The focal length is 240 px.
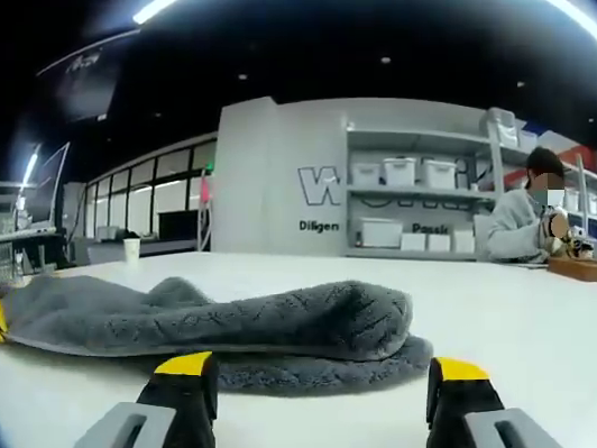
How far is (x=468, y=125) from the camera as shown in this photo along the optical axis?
224.7 centimetres

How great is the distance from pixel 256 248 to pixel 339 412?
2732mm

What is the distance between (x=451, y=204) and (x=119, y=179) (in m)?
6.494

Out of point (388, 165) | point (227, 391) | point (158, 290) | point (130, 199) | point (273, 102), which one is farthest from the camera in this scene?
point (130, 199)

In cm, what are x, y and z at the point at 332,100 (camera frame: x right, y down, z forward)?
(40.6, -159.5, 272.7)

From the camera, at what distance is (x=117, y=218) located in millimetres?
4437

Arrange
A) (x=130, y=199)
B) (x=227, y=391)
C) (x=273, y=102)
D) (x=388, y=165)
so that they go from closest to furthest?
(x=227, y=391)
(x=388, y=165)
(x=273, y=102)
(x=130, y=199)

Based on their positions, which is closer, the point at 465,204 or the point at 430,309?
the point at 430,309

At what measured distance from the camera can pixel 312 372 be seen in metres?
0.146

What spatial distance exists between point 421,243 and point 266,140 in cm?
211.0

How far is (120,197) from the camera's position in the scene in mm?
4423

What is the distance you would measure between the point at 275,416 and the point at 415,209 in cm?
267.1

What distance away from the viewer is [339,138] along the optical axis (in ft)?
8.827

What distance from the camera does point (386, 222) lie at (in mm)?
2133

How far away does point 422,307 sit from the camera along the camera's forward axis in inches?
12.24

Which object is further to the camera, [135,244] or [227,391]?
[135,244]

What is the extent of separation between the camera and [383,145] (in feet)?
7.725

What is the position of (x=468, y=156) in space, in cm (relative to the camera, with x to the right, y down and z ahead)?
(199.9, -87.9, 223.3)

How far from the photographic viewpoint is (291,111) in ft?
9.366

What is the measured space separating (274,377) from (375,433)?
0.083 meters

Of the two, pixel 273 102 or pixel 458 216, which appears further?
pixel 273 102

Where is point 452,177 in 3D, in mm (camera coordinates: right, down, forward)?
(1355, -451, 1767)

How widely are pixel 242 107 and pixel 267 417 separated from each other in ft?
10.913
